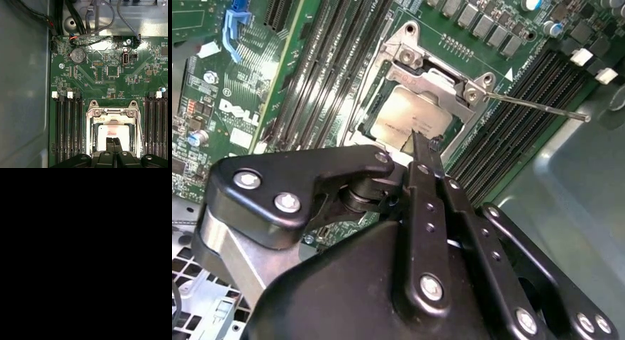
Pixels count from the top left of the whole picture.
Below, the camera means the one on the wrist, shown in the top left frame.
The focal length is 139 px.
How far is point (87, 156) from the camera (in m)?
0.105
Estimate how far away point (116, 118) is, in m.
0.188
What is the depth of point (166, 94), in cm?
17.6
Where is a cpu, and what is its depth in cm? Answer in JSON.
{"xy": [104, 134], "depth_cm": 18.6}
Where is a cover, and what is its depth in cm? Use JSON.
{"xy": [113, 112], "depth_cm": 18.8}
